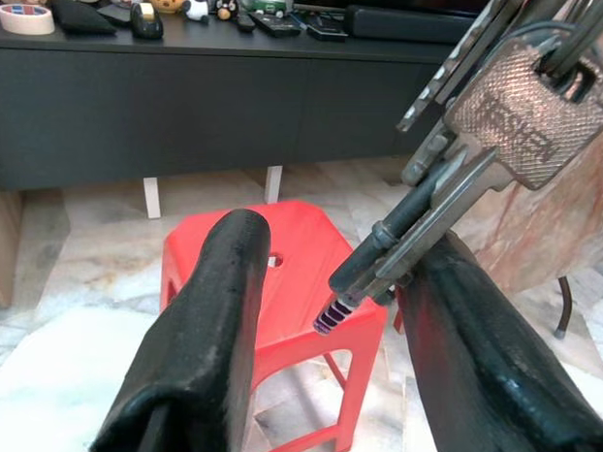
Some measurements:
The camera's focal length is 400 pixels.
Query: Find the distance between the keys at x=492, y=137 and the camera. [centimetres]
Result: 7.4 centimetres
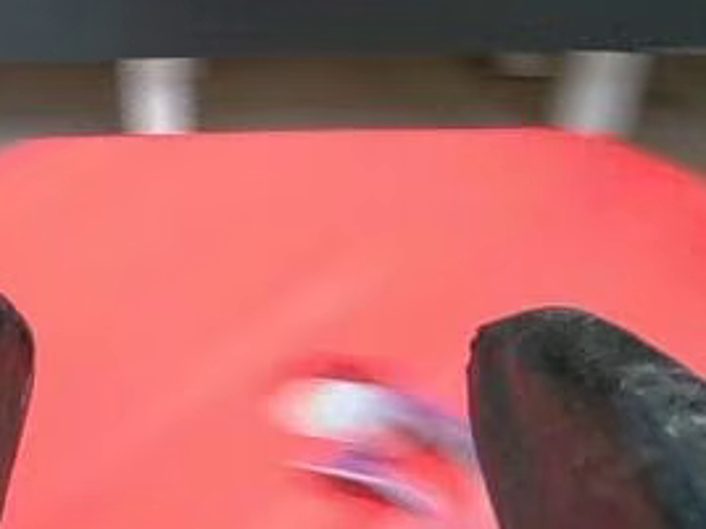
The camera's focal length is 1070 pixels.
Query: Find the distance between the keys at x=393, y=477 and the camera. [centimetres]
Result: 26.0 centimetres
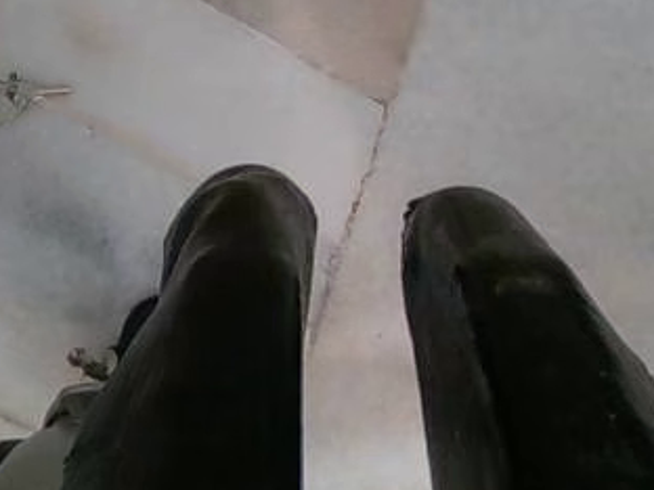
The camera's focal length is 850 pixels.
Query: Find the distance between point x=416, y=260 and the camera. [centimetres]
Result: 11.2 centimetres
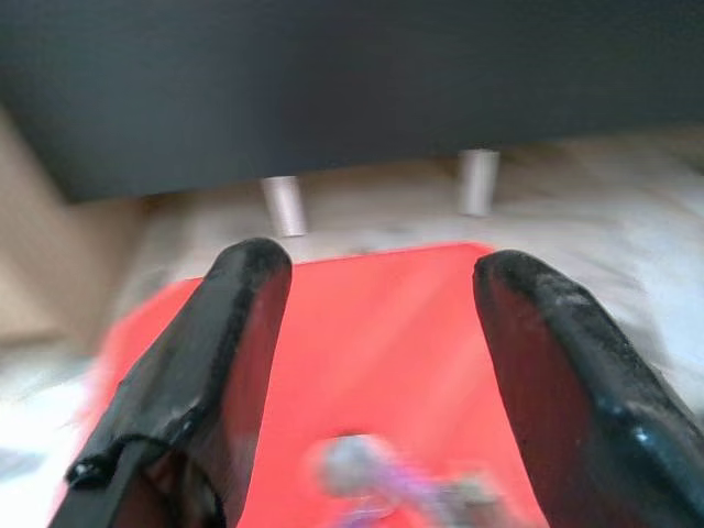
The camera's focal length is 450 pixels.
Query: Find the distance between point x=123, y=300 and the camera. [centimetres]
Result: 89.6 centimetres
